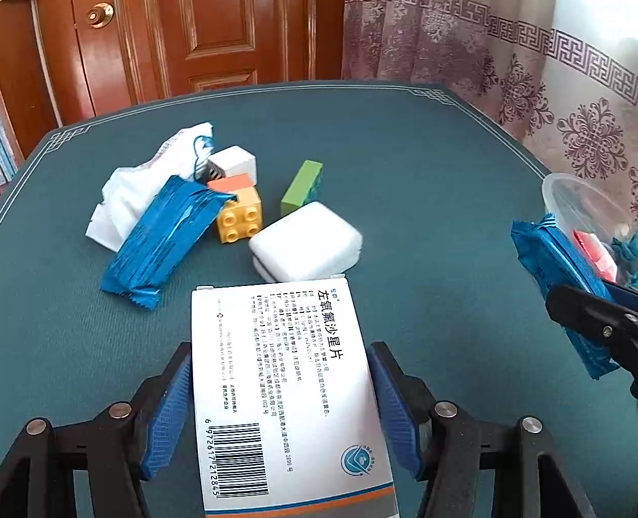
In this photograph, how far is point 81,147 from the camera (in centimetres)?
32.7

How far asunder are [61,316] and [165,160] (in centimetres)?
14.7

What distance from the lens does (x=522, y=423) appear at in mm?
67

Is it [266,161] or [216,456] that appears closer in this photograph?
[216,456]

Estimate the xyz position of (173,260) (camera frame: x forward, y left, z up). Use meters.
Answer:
(0.183, 0.092, -0.001)

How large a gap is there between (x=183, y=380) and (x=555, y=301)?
16.3cm

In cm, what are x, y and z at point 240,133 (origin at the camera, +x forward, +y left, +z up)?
(34.1, 8.9, 14.9)

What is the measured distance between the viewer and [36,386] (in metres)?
0.129

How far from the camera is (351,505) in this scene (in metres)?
0.078

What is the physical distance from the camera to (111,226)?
196mm

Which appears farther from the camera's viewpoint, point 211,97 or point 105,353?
point 211,97

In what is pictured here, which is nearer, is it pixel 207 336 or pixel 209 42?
pixel 207 336

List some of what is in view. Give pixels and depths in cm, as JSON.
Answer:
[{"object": "blue pack", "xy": [553, 257], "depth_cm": 12.5}, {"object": "green brick", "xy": [302, 188], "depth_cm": 22.8}, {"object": "white pouch", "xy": [130, 198], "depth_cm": 19.0}, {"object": "white medicine box", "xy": [283, 396], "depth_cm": 9.7}, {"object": "green table", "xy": [43, 340], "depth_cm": 15.2}, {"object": "white block", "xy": [306, 249], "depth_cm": 18.9}]

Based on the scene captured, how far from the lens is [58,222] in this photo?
230mm

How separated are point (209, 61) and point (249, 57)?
0.361ft

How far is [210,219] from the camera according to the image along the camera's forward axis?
0.194 metres

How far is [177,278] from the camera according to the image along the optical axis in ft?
0.656

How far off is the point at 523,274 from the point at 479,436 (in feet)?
0.690
